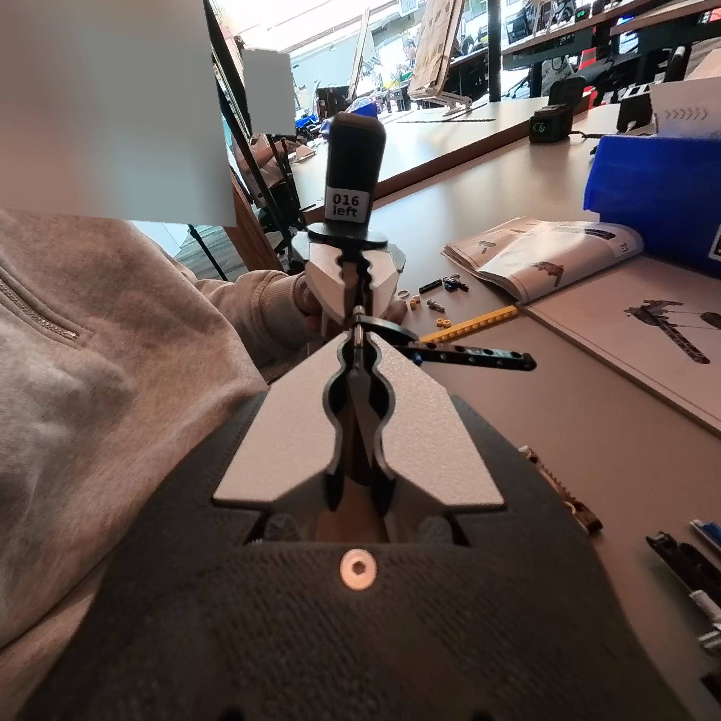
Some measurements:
What's farther from the viewpoint: point (320, 345) or point (400, 409)? -> Point (320, 345)
What's the distance to point (12, 339) from the camera position (centimetres)? -> Around 17.2 cm
Point (234, 385) and point (647, 560): distance (centimetres)? -> Around 27.2 cm
I'm trying to tell which is farther from the camera, point (647, 560) or point (92, 359). -> Point (92, 359)
Tell me the distance from the viewpoint to point (234, 385). [centimetres] -> Around 24.5 cm
At what distance from the camera does point (142, 243) appear (centimetres)? -> Around 25.5 cm
